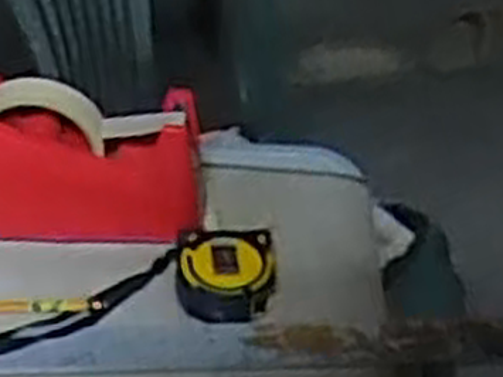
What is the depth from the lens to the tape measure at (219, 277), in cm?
78.8
